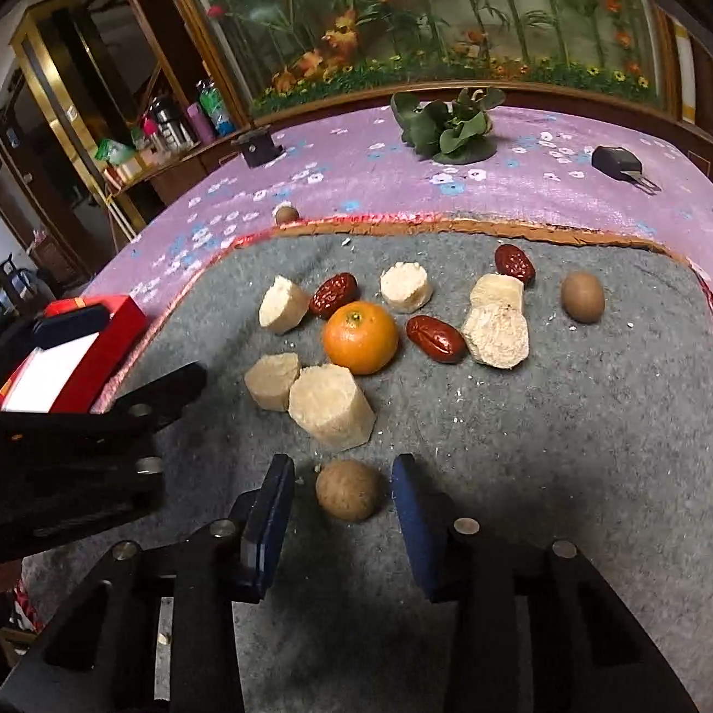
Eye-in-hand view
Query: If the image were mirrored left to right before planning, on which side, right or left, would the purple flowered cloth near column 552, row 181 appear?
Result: Left
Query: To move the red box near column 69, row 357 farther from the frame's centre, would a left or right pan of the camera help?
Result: Right
